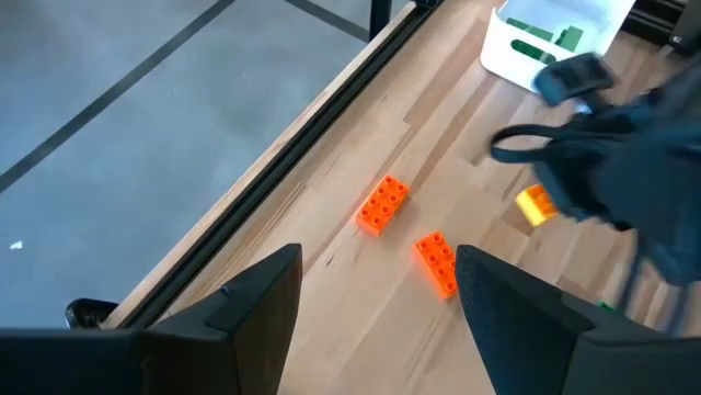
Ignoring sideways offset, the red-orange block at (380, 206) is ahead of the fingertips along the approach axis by 0.273 metres.
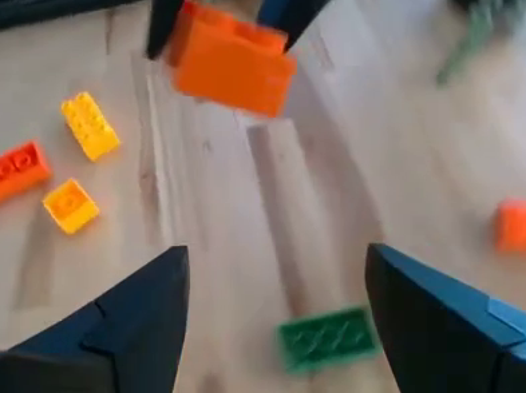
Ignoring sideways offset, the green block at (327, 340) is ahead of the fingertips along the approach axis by 0.142 metres.
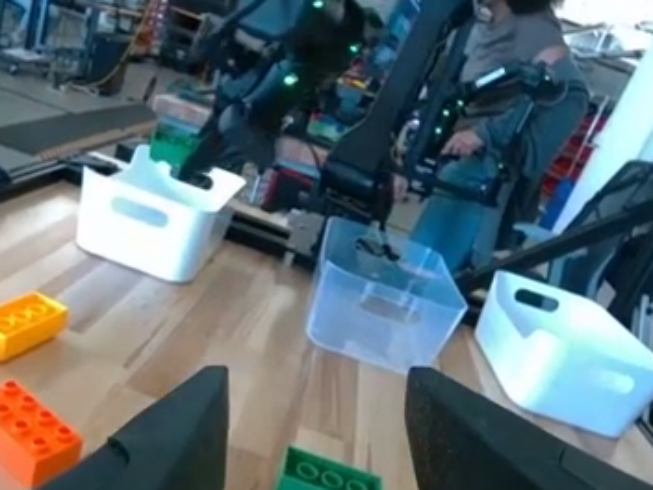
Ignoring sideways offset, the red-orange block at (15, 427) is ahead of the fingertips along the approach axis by 0.177 metres.
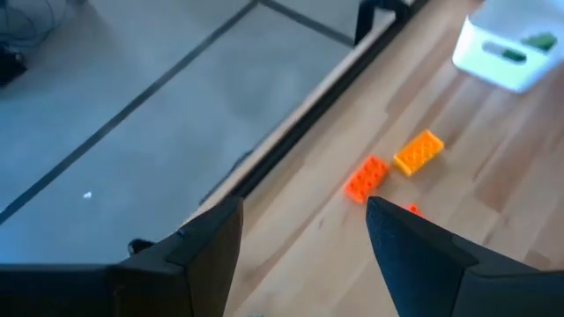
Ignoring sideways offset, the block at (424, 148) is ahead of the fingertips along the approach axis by 0.280 metres.
